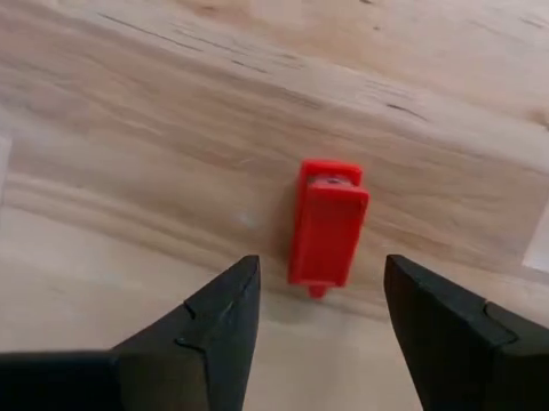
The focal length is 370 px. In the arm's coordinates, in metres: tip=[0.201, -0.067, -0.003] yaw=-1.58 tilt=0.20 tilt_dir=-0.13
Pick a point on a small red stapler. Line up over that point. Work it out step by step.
Small red stapler: at (326, 223)
Where the gripper would land: (327, 259)
Offset right in the picture: about -0.001 m
Offset up in the picture: about 0.012 m
Picture right, in the arm's axes = (cos(yaw), sin(yaw)) = (cos(-1.58), sin(-1.58)) = (-0.009, -1.000)
Picture up, in the arm's axes = (-sin(yaw), cos(yaw)) = (1.000, -0.009)
Move = offset right * picture right + offset up * picture up = -0.001 * (-0.009, -1.000) + 0.012 * (1.000, -0.009) = (0.012, 0.001) m
Goal = tip + move = (0.201, -0.067) + (0.012, 0.001) = (0.213, -0.066) m
Distance to move = sqrt(0.012^2 + 0.001^2) = 0.012 m
Lined up already (within 0.02 m)? 0.012 < 0.02, so yes
